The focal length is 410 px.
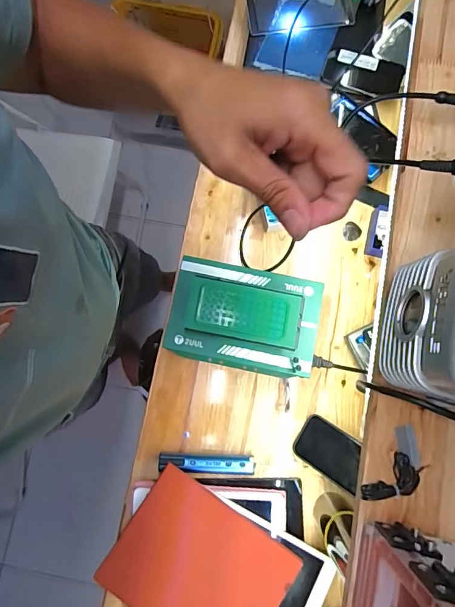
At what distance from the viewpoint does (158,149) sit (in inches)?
54.91

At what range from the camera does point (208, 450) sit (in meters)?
0.691

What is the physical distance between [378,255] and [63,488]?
118.8 cm

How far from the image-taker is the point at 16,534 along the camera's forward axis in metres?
1.249

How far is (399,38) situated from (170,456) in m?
0.836

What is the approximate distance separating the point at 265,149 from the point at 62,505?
4.586ft

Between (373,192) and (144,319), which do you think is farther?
(144,319)

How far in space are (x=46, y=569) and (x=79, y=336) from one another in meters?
1.184

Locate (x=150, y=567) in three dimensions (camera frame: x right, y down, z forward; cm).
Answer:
(-11.3, 38.4, 62.7)

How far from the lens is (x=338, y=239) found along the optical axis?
0.727 metres

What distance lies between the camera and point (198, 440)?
0.694 metres

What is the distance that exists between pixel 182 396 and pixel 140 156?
0.995 meters

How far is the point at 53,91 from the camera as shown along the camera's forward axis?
359 mm

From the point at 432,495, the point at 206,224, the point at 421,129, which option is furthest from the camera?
the point at 206,224

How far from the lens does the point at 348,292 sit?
721 mm

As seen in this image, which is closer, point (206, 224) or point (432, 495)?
point (432, 495)

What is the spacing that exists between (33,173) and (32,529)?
133.8 centimetres

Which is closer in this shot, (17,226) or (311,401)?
(17,226)

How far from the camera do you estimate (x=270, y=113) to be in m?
0.198

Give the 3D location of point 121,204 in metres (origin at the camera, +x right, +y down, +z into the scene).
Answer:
(-0.373, -0.350, 1.394)

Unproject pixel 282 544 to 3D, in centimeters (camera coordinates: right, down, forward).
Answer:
(8.2, 36.1, 64.8)

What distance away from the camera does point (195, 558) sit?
631mm

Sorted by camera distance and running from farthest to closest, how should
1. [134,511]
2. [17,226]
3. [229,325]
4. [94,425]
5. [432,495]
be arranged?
[94,425] → [134,511] → [229,325] → [432,495] → [17,226]
